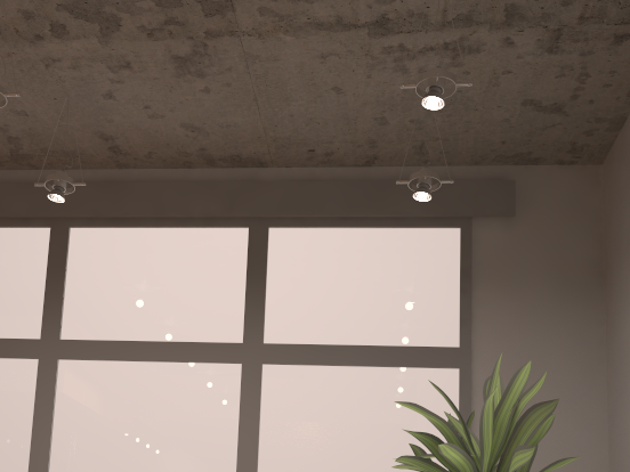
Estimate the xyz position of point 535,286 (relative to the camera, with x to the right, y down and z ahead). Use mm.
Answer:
(1027, 244, 4843)

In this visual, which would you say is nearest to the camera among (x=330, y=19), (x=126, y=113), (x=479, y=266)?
(x=330, y=19)

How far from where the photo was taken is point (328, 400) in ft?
15.5

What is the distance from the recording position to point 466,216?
4.94 metres

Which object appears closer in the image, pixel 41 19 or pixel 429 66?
pixel 41 19

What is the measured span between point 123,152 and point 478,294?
1846 mm

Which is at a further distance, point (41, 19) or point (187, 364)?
point (187, 364)

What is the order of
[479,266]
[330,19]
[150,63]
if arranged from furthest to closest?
1. [479,266]
2. [150,63]
3. [330,19]

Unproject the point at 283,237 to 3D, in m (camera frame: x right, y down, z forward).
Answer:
(-0.16, 0.01, 4.99)

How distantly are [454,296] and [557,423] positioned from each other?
0.75 metres

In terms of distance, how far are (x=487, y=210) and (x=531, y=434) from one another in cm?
204

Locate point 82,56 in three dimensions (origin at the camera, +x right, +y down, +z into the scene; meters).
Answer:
(-0.93, -0.72, 4.10)

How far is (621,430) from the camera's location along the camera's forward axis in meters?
4.35

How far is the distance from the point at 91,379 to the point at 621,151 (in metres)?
2.64

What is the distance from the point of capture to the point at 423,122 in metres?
4.62

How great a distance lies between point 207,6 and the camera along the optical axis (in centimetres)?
375

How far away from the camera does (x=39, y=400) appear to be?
4.79 metres

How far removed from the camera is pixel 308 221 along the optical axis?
5003mm

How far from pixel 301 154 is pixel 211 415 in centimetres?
133

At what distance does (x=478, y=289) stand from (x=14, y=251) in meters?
2.32

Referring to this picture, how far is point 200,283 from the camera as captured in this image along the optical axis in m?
4.94

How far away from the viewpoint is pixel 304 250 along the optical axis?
16.3 feet

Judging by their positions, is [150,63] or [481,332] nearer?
[150,63]
